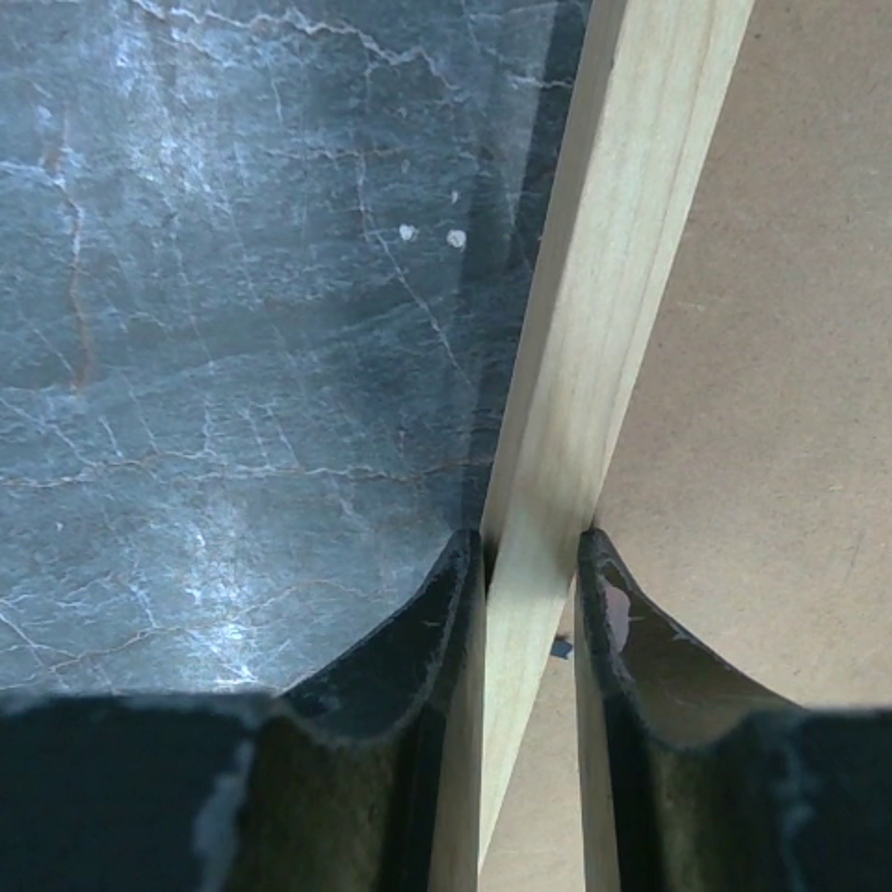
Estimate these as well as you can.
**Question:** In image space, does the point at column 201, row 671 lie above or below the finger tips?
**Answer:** Below.

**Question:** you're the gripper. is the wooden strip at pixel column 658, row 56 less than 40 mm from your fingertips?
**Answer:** No.

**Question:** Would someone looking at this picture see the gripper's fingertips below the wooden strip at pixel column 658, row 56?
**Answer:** Yes.

